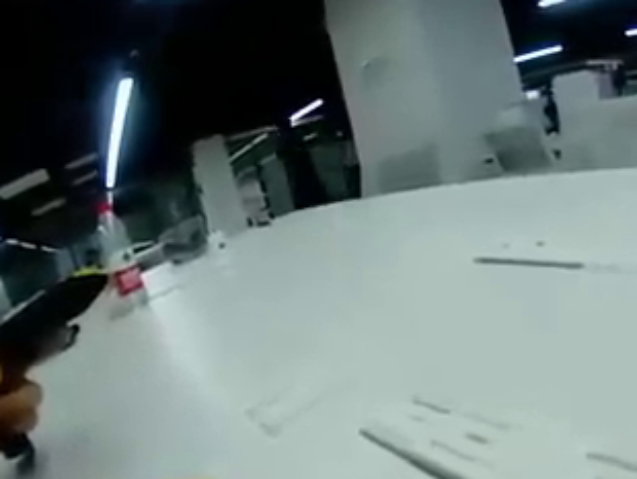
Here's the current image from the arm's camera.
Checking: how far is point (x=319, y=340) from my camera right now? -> 33.6 centimeters
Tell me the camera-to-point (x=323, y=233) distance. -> 94.7 centimeters
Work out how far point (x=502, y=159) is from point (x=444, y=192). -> 158.2 centimeters
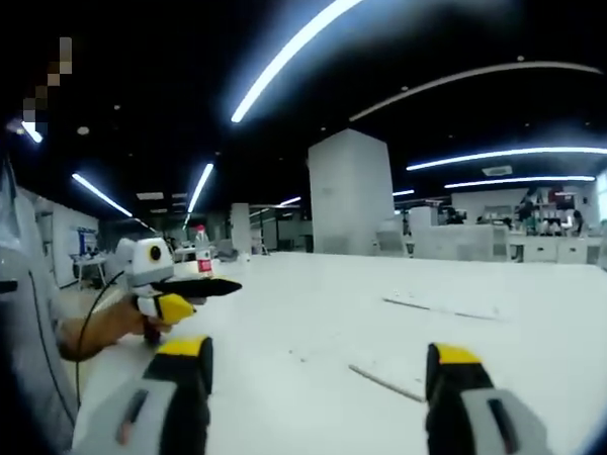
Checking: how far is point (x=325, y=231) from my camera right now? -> 307.1 centimeters
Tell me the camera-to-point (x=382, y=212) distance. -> 299.8 centimeters
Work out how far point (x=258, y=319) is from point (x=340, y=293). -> 21.9 centimeters
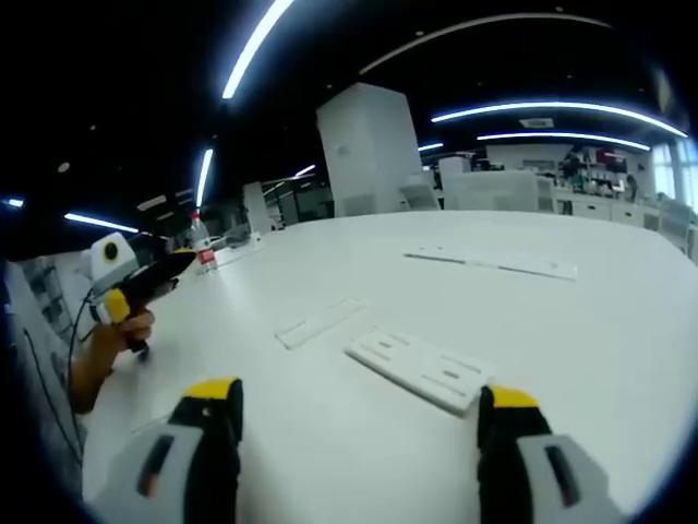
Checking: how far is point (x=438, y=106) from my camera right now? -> 344.1 centimeters
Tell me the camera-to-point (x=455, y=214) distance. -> 82.0 centimeters
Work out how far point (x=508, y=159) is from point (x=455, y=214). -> 622.3 centimeters
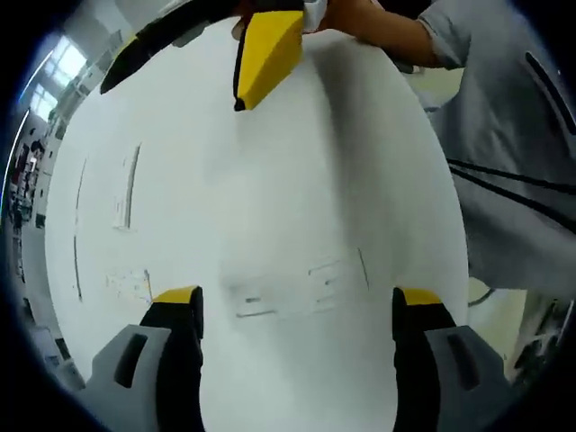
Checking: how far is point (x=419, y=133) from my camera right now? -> 15.3 centimeters
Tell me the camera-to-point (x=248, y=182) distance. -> 15.6 centimeters
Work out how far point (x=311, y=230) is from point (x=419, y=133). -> 14.9 centimeters
